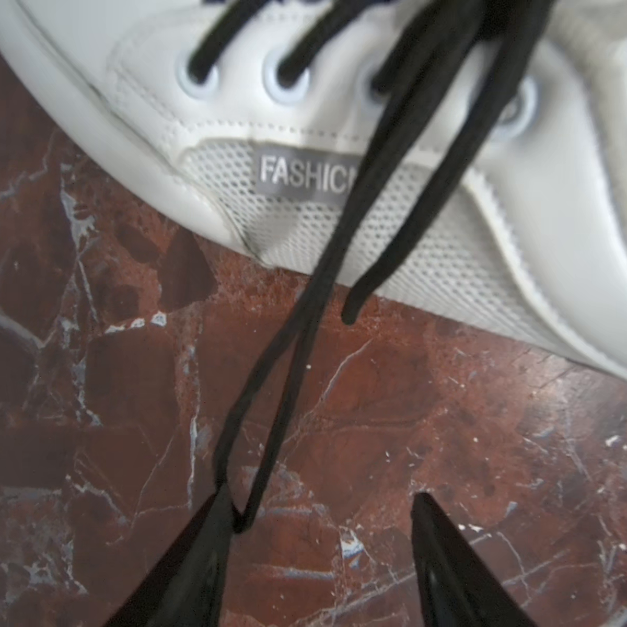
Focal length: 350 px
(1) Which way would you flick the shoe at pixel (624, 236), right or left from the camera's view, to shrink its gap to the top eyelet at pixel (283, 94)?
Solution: left
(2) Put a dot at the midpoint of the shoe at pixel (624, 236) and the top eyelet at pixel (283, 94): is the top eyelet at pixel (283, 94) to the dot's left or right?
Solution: left
